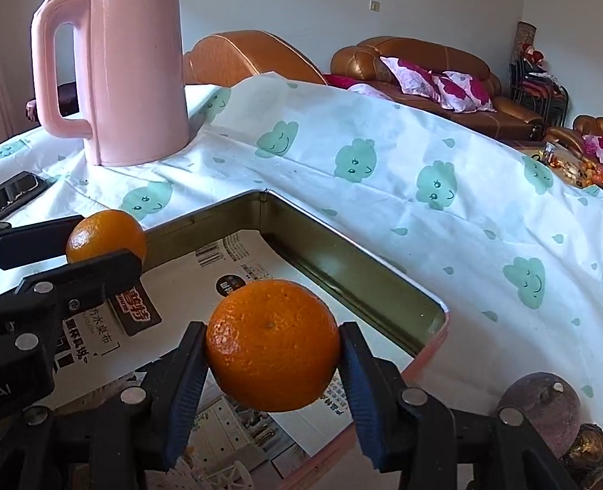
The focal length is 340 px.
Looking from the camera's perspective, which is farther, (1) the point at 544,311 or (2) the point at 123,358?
(1) the point at 544,311

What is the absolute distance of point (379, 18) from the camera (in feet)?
7.835

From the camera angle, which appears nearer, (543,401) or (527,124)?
(543,401)

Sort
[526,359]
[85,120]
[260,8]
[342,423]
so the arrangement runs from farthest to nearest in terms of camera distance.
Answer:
1. [260,8]
2. [85,120]
3. [526,359]
4. [342,423]

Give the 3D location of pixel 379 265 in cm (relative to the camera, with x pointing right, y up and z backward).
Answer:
(4.2, -1.1, -17.8)

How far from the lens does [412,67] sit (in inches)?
86.16

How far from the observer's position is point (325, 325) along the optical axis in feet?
0.348

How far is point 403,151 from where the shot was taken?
35.3 centimetres

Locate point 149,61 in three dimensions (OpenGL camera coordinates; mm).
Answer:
(-157, 197, -298)

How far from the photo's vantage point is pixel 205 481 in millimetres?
117

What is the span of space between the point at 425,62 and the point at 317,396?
3.045 metres

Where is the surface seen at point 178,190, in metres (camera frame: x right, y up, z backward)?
(-0.110, 0.049, -0.291)

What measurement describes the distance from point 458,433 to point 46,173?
452 millimetres

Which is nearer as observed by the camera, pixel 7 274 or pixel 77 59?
pixel 7 274

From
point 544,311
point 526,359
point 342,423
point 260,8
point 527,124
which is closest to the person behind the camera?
point 342,423

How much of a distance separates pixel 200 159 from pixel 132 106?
10.2 cm

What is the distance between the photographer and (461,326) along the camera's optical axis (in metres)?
0.204

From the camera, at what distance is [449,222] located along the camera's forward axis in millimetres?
299

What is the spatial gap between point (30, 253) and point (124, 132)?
0.253 m

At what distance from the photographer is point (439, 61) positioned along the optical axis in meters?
2.543

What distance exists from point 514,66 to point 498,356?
435.2cm

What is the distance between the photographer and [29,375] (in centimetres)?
6.0

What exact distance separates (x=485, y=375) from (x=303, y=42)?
2.652m
